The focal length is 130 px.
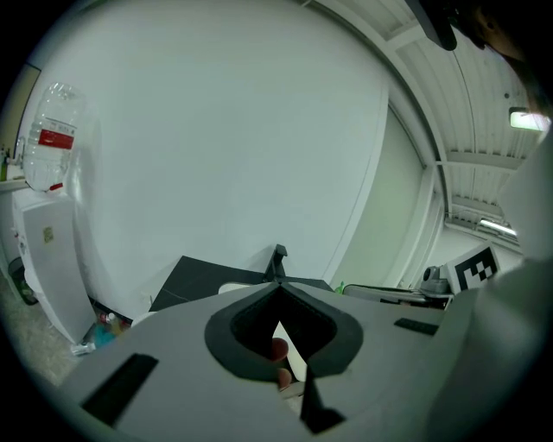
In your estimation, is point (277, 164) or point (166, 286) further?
point (277, 164)

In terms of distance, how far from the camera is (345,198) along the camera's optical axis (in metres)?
0.641

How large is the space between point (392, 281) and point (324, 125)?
85.19 inches

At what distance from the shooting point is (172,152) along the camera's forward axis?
36.0cm

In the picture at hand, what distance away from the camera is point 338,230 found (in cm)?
67.8

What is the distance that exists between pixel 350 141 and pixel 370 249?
986 millimetres

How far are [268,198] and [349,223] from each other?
49.7 cm

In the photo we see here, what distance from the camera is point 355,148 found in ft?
1.926

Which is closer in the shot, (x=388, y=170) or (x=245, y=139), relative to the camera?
(x=245, y=139)

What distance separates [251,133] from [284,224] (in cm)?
39.0

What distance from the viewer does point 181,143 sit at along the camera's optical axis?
1.189 feet

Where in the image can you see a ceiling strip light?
(530, 118)

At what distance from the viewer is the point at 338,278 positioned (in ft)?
3.266

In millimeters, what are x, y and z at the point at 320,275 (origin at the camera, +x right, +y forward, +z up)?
(261, 727, -346)

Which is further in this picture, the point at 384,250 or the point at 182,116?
the point at 384,250

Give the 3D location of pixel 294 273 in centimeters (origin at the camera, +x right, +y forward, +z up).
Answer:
(8.7, 65.5, -28.9)

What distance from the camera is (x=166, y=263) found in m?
0.442

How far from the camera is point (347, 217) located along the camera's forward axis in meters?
0.678
